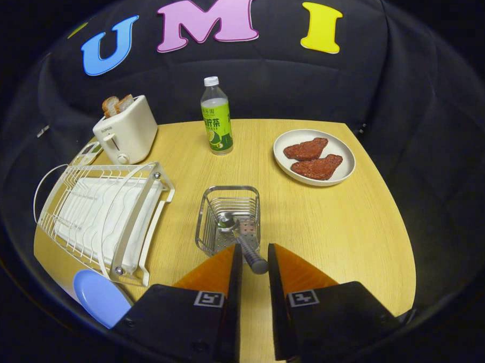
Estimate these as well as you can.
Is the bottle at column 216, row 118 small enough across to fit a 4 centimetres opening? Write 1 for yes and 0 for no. 0
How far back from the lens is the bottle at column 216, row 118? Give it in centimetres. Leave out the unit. 35
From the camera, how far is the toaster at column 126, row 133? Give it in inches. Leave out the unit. 13
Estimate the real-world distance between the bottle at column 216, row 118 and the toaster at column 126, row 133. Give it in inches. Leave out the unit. 9
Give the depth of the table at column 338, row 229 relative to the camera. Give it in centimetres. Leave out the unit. 28
